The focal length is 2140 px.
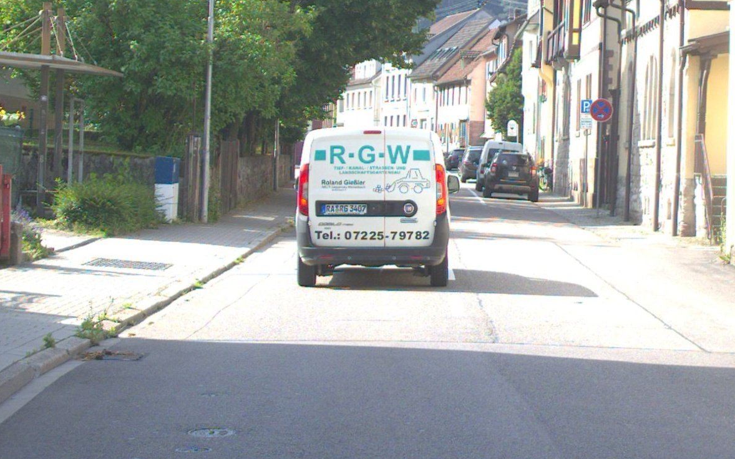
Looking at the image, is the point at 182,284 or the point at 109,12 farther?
the point at 109,12

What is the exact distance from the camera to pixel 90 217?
34.2 metres

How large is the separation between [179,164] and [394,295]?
16201 mm

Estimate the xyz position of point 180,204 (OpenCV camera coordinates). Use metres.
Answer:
(-3.36, -0.45, 38.48)

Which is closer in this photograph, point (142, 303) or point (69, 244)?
point (142, 303)

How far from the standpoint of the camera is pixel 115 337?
16833 millimetres

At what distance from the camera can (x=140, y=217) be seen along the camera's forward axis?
112 feet

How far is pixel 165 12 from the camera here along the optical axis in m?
39.7

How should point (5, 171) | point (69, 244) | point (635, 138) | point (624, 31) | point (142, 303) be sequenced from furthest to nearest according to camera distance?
point (624, 31)
point (635, 138)
point (69, 244)
point (5, 171)
point (142, 303)

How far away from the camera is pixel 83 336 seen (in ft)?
54.6

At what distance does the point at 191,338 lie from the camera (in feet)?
58.0

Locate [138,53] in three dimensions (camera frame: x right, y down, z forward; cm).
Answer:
(-437, -334, 4095)

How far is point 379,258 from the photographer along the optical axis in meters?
23.8

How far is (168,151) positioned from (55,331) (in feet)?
77.1

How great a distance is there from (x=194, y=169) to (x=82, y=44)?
3.08 m

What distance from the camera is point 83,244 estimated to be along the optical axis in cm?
3011

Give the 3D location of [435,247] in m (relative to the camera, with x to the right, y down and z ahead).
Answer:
(0.76, 0.20, 23.77)

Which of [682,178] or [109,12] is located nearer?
[109,12]

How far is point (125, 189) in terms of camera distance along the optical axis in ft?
113

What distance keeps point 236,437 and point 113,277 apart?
482 inches

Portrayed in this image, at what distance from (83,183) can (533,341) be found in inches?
731

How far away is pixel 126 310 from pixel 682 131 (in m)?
27.4

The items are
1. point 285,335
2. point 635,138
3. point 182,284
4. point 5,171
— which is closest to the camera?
point 285,335
